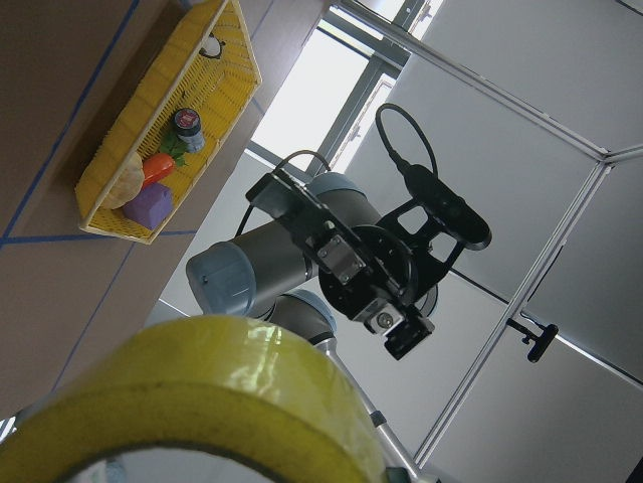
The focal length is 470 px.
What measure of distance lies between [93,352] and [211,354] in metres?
1.184

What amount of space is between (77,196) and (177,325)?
0.601 m

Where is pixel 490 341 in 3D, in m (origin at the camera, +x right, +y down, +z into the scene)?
(0.481, 0.279, 1.326)

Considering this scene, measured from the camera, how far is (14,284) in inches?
26.42

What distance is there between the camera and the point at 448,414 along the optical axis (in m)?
1.323

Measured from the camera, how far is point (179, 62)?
25.49 inches

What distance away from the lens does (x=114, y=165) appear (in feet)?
2.094

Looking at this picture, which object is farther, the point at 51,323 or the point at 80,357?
the point at 80,357

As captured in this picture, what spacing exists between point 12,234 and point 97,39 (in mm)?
273

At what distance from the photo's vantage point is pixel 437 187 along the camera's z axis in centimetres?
37.2

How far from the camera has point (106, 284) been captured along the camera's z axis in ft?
3.233

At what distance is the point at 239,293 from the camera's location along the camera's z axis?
448 millimetres

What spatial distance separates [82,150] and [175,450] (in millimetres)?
642

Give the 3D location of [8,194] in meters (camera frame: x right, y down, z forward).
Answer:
(-0.374, -0.058, 0.556)

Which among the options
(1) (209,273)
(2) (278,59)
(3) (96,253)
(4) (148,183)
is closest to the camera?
(1) (209,273)

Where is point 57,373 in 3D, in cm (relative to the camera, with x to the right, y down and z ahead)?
(-57.2, 28.3, 101.0)

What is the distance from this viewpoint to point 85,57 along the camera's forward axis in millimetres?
546

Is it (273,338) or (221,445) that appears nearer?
(221,445)

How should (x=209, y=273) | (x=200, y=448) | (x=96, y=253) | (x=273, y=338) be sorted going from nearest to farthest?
(x=200, y=448)
(x=273, y=338)
(x=209, y=273)
(x=96, y=253)

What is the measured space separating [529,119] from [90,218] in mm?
1188

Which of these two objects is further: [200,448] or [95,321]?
[95,321]

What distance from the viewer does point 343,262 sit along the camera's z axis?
28.8 cm
